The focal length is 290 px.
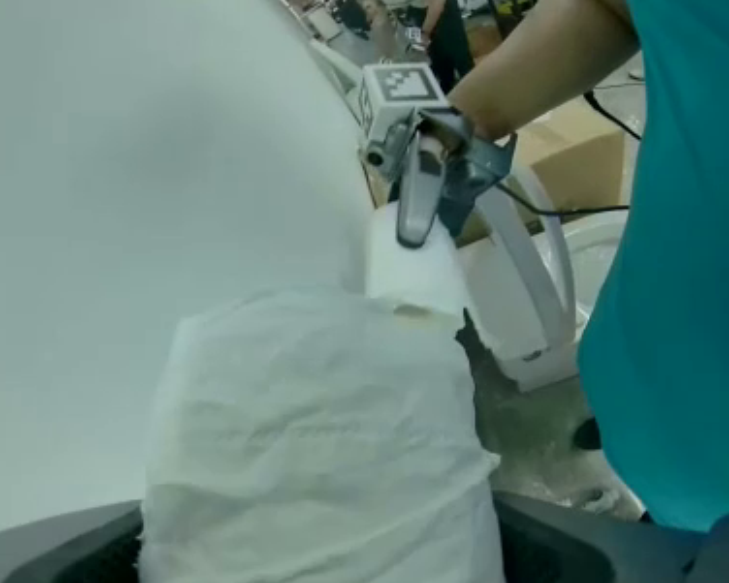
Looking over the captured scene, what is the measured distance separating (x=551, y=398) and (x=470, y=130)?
123.7 centimetres

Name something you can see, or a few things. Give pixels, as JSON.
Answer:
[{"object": "full new roll", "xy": [318, 523]}]

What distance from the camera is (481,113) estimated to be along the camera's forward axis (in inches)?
11.57

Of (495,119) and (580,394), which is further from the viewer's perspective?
(580,394)

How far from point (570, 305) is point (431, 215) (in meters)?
0.576

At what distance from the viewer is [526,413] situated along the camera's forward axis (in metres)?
1.110

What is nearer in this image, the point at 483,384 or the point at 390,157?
the point at 390,157

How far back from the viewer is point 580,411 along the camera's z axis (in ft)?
3.420

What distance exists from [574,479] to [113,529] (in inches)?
56.58

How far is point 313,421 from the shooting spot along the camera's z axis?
0.068m

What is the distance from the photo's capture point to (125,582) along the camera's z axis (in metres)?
0.037

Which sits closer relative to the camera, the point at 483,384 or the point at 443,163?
the point at 443,163

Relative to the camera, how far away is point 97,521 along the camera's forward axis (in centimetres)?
4.2

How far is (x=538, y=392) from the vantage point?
3.727 ft

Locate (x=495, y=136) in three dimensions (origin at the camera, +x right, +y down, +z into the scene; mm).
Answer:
(141, -170, 304)

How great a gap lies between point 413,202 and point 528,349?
672 millimetres

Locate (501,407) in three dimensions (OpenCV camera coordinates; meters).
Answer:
(0.601, 0.472, 1.153)

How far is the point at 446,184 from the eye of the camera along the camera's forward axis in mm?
312
